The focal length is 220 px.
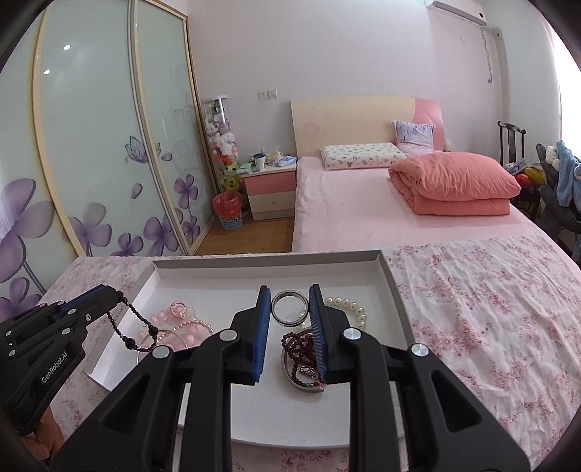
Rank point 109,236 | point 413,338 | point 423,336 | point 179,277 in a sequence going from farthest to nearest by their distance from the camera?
point 109,236
point 179,277
point 423,336
point 413,338

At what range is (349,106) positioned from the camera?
5.533 ft

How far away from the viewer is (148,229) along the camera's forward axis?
121.7 cm

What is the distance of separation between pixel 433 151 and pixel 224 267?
2045mm

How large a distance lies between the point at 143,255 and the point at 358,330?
1.416 m

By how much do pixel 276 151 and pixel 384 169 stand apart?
0.964 meters

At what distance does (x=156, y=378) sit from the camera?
0.167ft

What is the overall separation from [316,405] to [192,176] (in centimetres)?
193.9

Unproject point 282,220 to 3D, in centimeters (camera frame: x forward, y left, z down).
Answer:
(194.5, 6.6, -12.9)

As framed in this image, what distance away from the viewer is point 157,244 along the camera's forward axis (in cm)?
129.6

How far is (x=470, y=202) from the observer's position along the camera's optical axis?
808 mm

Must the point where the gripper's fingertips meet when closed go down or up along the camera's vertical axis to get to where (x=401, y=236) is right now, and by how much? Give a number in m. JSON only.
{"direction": "up", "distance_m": 0.035}

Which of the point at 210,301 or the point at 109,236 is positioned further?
the point at 109,236

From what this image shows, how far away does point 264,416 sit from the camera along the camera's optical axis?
137mm

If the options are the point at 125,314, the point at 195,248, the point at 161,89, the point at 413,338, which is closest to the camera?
the point at 413,338

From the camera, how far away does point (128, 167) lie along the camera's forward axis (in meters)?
1.023

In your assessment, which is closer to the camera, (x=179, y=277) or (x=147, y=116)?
(x=179, y=277)

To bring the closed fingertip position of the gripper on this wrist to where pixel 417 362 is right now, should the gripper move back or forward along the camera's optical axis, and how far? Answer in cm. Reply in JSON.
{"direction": "back", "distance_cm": 7.2}

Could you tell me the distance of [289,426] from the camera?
128 millimetres

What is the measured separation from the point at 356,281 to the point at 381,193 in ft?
3.461

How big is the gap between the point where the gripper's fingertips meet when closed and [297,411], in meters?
0.105

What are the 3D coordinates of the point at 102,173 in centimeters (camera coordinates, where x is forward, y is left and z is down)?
(82.5, 97.6, -32.4)

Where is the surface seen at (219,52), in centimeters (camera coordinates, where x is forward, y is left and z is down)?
(149.2, 66.5, -171.0)

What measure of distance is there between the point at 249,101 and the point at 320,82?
66.8cm

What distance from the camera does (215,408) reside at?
44 mm

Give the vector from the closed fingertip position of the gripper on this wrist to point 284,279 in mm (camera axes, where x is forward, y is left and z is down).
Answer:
(143, 8, 17)
